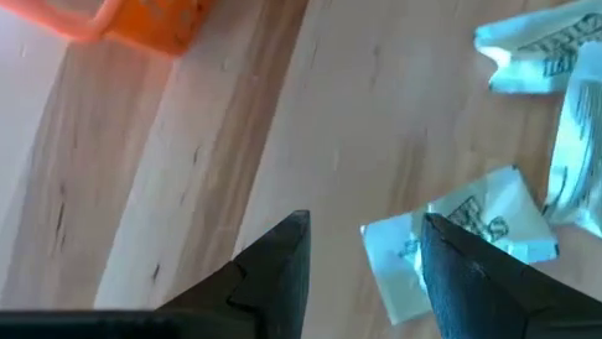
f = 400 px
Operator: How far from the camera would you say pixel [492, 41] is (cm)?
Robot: 13.9 cm or so.
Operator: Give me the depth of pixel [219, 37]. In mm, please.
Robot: About 157 mm from the camera.
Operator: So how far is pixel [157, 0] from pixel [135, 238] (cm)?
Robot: Estimated: 8.5 cm.
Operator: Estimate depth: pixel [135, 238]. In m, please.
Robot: Depth: 0.154 m.
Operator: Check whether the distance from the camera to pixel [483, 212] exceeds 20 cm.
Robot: No.
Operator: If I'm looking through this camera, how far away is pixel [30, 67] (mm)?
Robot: 167 mm.
